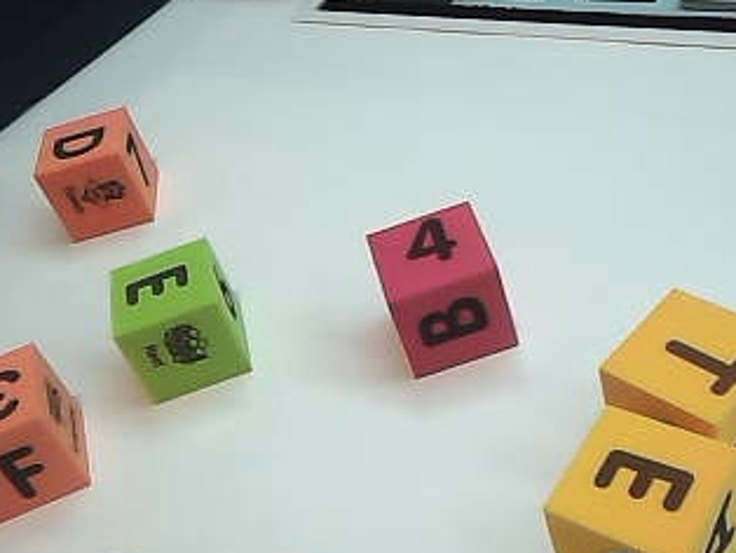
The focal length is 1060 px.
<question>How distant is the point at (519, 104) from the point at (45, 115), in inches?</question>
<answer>13.9 inches.</answer>
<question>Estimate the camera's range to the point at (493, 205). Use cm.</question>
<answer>56.4 centimetres.</answer>
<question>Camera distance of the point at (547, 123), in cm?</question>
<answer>60.4 centimetres.</answer>
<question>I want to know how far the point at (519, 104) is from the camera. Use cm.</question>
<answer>62.5 centimetres.</answer>
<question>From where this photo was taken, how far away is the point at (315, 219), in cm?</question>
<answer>59.8 centimetres.</answer>
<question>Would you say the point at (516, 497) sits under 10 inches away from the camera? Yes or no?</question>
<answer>No.</answer>
